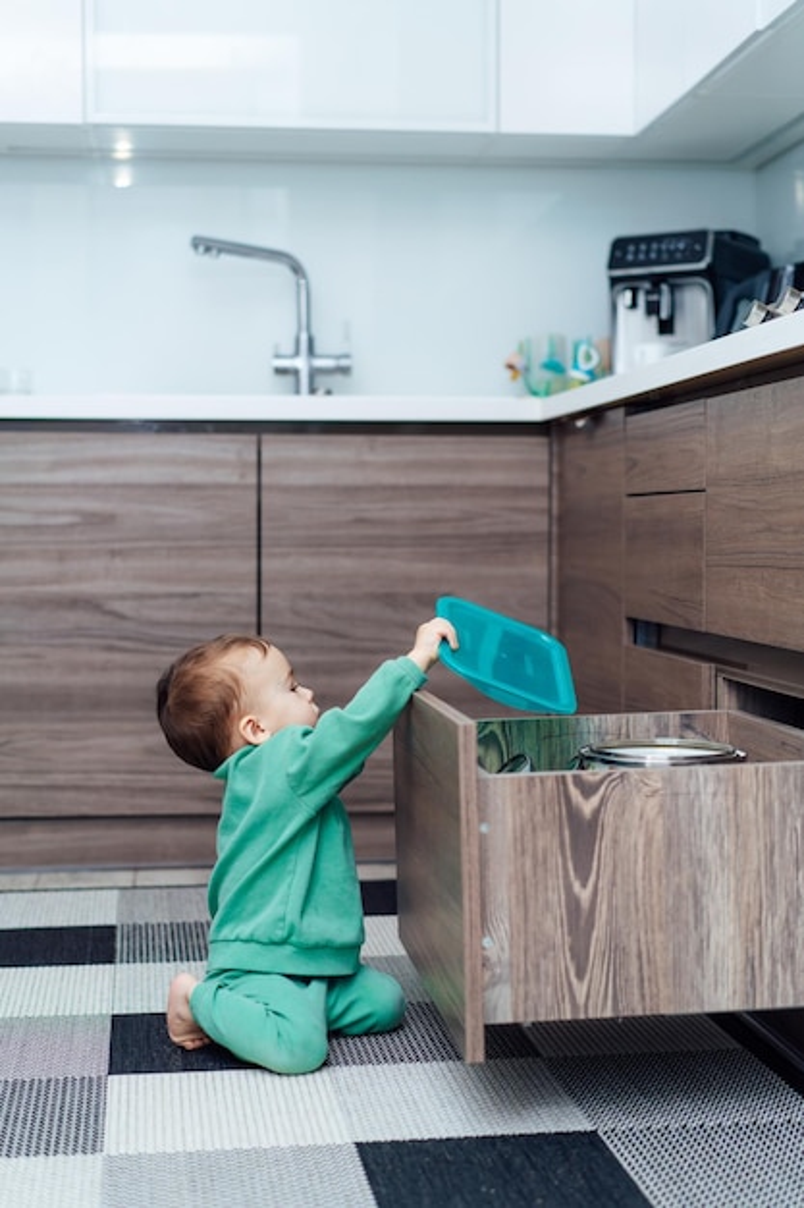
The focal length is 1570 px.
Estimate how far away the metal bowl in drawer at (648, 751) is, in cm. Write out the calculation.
Edge pixels: (573, 759), (745, 752)
Actual span ≈ 17.8 cm
Span in pixels = sqrt((745 - 573)^2 + (759 - 752)^2) = 172 px
Distance from the camera = focal length * actual span / span in pixels = 1570 * 17.8 / 172 = 162.5 cm
